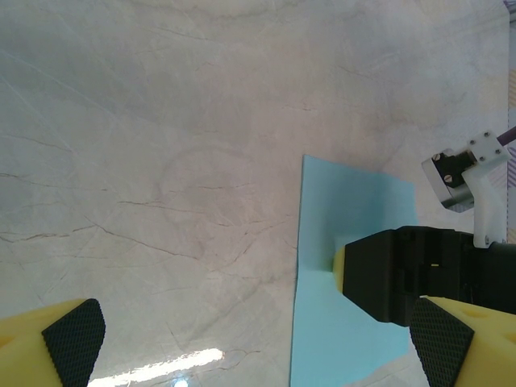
Query: Tool tip moves 7 in along its heading. Still short of the paper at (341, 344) afterwards?
A) No
B) Yes
Result: A
Query: In the left-right direction, how far is the paper from the fingers?
A) left by 3.0 in
B) right by 3.0 in
Result: B
Query: In the tool frame, what's the up-or-down component of the offset to the paper from the tool axis?
A) up by 6.5 in
B) down by 6.5 in
Result: B
